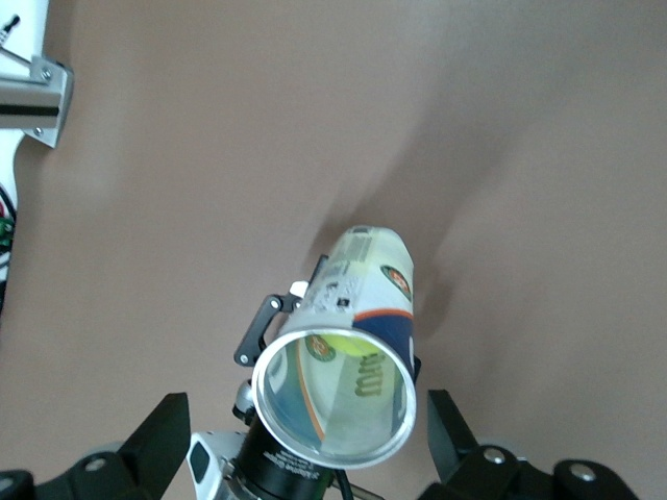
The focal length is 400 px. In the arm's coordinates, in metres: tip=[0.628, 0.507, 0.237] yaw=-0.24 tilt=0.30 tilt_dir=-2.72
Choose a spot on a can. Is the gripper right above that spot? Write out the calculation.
Can: pixel (335, 396)
Where the gripper would land: (380, 243)
Offset right in the image ≈ -0.001 m
Offset up in the image ≈ -0.037 m
Image right, in the arm's axes = (cos(yaw), sin(yaw)) = (cos(-0.24), sin(-0.24)) = (0.971, -0.238)
Image up, in the arm's axes = (-sin(yaw), cos(yaw)) = (0.238, 0.971)
Move = offset right × image right + offset up × image up = -0.001 × (0.971, -0.238) + (-0.037) × (0.238, 0.971) = (-0.010, -0.036) m
Goal = tip + move = (0.628, 0.507) + (-0.010, -0.036) = (0.618, 0.471) m
Distance to move = √((-0.010)² + (-0.036)²) = 0.037 m
Lined up (within 0.02 m)? 0.037 ≥ 0.02, so no
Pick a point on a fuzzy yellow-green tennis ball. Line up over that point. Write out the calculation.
Fuzzy yellow-green tennis ball: pixel (350, 346)
Where the gripper would land: (380, 243)
Offset right in the image ≈ 0.002 m
Offset up in the image ≈ -0.018 m
Image right, in the arm's axes = (cos(yaw), sin(yaw)) = (cos(-0.24), sin(-0.24)) = (0.971, -0.238)
Image up, in the arm's axes = (-sin(yaw), cos(yaw)) = (0.238, 0.971)
Move = offset right × image right + offset up × image up = 0.002 × (0.971, -0.238) + (-0.018) × (0.238, 0.971) = (-0.002, -0.018) m
Goal = tip + move = (0.628, 0.507) + (-0.002, -0.018) = (0.626, 0.489) m
Distance to move = √((-0.002)² + (-0.018)²) = 0.018 m
Lined up before the move (within 0.02 m)? 0.018 < 0.02, so yes
